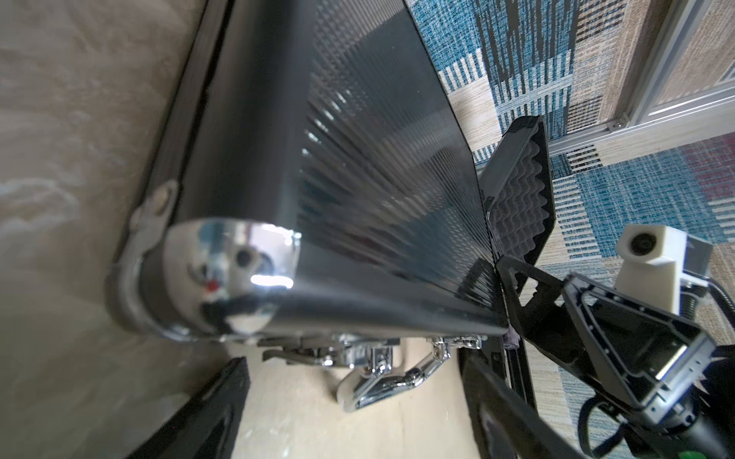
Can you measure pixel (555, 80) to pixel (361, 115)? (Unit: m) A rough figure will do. 0.64 metres
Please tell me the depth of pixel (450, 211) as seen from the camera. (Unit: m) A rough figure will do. 0.19 metres
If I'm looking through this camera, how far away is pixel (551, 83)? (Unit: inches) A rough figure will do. 21 inches
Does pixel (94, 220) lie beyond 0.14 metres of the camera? nope
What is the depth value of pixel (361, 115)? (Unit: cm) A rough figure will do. 10 centimetres
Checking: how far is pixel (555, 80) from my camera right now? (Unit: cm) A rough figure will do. 53 centimetres
